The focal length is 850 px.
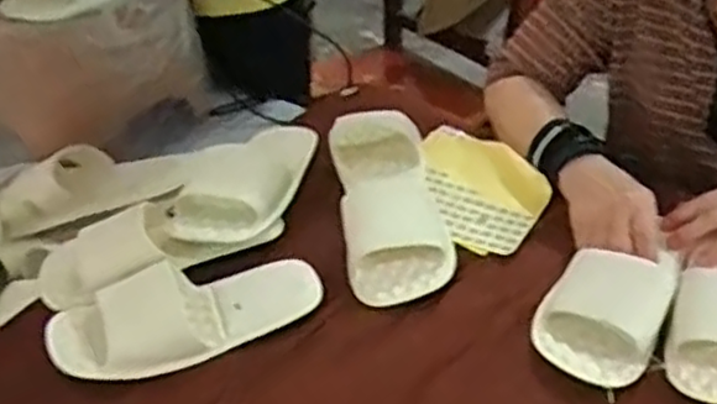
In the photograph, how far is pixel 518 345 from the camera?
0.721 meters

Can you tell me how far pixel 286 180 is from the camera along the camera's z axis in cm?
89.1

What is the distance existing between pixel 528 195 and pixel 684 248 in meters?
0.162

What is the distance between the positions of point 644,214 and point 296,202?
0.348m

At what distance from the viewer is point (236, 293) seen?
2.605 ft

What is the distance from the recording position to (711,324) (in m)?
0.701

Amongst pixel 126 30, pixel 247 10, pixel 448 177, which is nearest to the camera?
pixel 448 177

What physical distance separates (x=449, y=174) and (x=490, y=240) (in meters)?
0.100

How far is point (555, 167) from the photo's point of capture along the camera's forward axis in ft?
2.863

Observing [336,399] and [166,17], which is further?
[166,17]

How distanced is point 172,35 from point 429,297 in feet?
1.788

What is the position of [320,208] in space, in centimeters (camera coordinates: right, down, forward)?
(-3.9, 0.6, 87.9)

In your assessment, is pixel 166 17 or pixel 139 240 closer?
pixel 139 240

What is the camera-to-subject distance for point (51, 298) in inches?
32.03

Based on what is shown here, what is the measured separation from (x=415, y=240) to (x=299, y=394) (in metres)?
0.201

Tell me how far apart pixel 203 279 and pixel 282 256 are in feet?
0.257

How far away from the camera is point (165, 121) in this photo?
1183mm

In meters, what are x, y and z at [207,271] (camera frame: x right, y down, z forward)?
(-0.143, 0.066, 0.810)

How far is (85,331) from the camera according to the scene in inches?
29.53

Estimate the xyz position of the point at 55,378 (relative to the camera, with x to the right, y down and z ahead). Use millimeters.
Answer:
(-262, 153, 743)

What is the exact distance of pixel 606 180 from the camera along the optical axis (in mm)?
807

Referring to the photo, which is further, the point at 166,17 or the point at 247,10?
the point at 247,10

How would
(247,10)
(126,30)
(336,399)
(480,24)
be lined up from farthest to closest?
1. (480,24)
2. (247,10)
3. (126,30)
4. (336,399)
